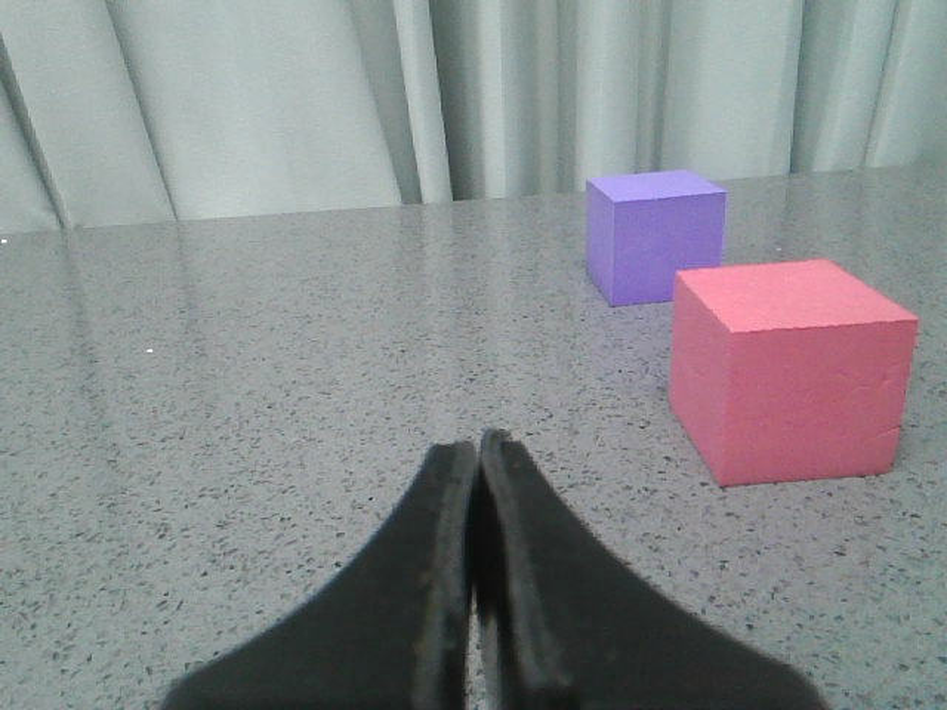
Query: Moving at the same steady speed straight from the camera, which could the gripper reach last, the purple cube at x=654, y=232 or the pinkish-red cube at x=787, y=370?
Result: the purple cube
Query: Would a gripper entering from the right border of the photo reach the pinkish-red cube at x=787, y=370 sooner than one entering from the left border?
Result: yes
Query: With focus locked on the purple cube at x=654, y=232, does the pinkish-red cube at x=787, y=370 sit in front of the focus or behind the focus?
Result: in front of the focus
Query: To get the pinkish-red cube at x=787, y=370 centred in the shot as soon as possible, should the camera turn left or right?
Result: right
